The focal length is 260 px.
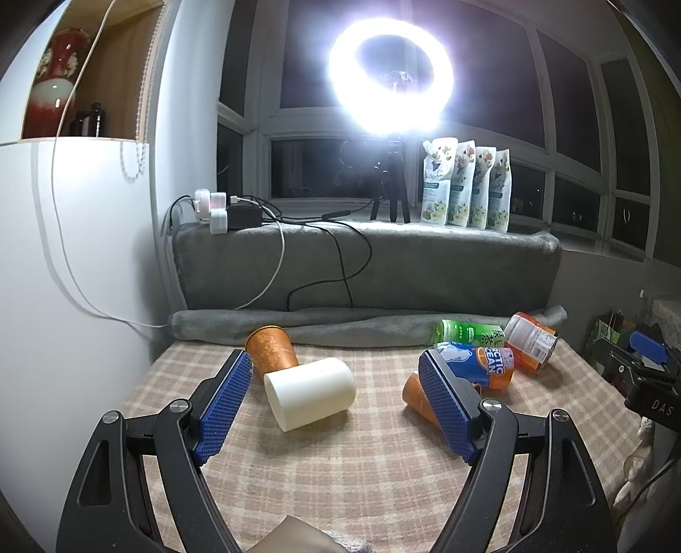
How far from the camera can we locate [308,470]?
0.227 metres

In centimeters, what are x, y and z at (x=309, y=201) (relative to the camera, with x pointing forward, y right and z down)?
(118.2, -12.6, -38.5)

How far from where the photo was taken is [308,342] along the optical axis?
17.63 inches

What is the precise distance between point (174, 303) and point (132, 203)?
9.06 inches

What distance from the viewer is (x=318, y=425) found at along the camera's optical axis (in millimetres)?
290

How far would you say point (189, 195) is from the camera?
0.543m

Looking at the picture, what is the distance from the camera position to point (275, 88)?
931 mm

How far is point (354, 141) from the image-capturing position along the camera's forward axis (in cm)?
108.8

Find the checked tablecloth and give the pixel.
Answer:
[341, 468]

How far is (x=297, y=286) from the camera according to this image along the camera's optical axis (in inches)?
18.43

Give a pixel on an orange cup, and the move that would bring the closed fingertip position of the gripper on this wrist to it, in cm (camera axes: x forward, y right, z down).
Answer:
(273,347), offset (21.4, -8.6, 5.2)

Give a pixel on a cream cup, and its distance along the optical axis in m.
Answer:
[310,394], 0.269 m

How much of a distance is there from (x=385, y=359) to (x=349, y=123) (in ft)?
3.397

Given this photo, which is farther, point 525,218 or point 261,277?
point 525,218

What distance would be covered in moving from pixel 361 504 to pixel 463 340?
0.945ft

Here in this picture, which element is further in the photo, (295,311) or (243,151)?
(243,151)

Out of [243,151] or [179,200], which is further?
[243,151]

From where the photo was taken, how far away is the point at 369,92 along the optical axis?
1.411 feet

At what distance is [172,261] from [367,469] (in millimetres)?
482

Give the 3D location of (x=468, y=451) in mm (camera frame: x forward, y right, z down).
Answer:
(61, 40, 51)
